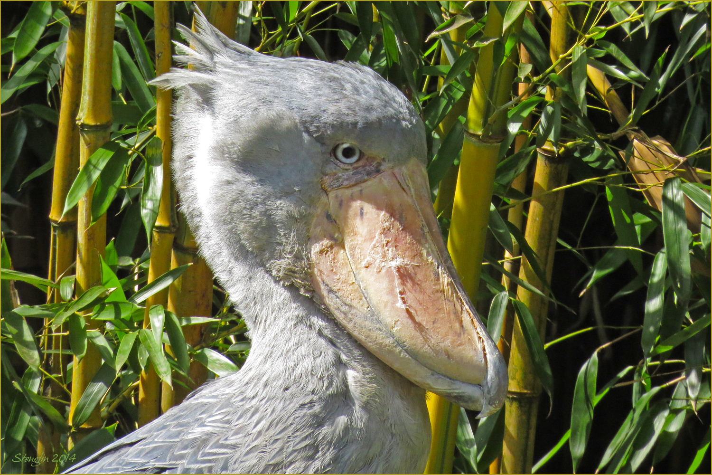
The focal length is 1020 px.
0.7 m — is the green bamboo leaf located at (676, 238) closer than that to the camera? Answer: nope
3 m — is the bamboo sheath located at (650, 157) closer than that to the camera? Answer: yep
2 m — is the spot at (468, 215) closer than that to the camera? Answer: yep
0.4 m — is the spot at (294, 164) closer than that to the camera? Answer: nope
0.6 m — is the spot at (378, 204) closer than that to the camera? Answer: nope
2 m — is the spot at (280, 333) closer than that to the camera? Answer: yep
